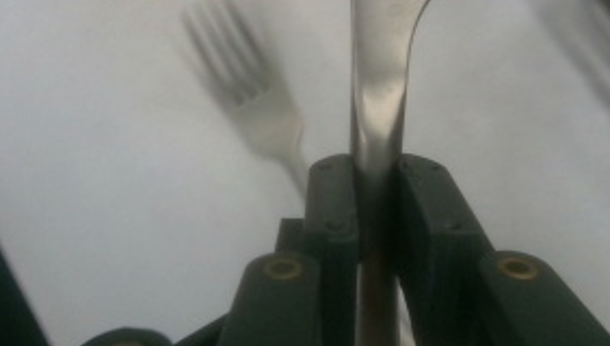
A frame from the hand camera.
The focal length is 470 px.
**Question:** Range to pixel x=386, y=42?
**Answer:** About 8 centimetres from the camera.

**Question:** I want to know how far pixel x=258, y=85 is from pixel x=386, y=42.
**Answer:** Best guess: 11 centimetres.

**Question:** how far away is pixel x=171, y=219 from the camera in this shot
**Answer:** Roughly 18 centimetres.

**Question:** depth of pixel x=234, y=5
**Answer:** That's 20 centimetres.

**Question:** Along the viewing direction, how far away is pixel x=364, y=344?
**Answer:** Estimated at 9 centimetres.

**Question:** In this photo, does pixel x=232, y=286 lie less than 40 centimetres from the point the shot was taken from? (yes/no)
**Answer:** yes

